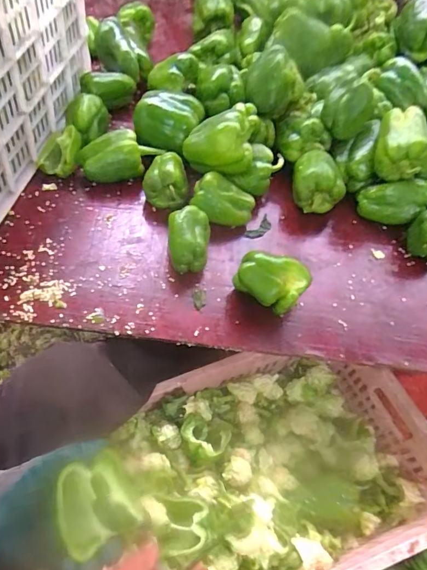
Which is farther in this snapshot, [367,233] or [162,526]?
[367,233]

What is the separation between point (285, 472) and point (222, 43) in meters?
0.806

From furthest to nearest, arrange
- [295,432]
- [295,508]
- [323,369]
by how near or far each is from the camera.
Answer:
[323,369], [295,432], [295,508]

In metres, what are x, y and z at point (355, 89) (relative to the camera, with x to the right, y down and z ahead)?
(0.222, -0.304, 0.732)

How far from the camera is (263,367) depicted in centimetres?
72.6

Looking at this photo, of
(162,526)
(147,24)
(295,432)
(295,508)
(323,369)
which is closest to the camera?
(162,526)

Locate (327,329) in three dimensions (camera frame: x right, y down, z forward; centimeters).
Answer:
(16.6, 6.9, 61.6)

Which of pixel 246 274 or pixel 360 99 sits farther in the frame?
pixel 360 99

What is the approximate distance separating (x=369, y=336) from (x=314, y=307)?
0.291ft

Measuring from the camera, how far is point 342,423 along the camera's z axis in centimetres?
73.2

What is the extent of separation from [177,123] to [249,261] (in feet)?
0.956

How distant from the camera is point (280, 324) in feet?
1.988

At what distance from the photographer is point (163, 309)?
58.6 centimetres

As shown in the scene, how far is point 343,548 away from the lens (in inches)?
23.80

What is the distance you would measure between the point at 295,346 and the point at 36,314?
14.48 inches

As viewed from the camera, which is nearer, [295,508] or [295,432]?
[295,508]

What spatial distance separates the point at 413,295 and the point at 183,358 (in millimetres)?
376

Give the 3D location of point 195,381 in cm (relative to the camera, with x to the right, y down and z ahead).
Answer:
(-3.0, 15.6, 63.4)

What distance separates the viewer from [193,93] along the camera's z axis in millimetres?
737

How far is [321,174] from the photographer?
2.294 ft

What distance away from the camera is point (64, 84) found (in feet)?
2.442

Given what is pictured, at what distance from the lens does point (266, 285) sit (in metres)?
0.571

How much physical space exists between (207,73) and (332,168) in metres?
0.262
